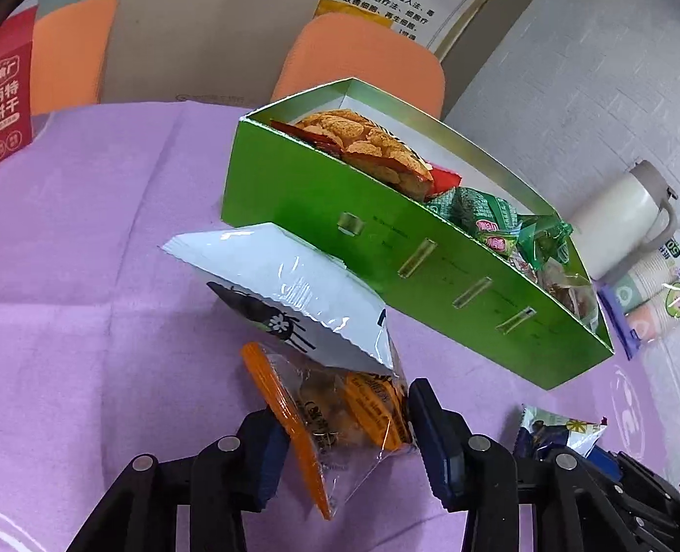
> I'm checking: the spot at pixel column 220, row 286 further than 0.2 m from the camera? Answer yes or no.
No.
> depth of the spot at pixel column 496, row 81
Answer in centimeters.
Maybe 71.9 cm.
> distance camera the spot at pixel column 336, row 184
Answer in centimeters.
Close to 13.5 cm.
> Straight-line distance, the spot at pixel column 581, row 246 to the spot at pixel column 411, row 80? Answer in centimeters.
Roughly 47.0 cm.
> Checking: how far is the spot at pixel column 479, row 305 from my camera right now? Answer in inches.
6.2 in, roughly.
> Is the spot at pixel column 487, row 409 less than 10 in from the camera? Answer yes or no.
Yes.
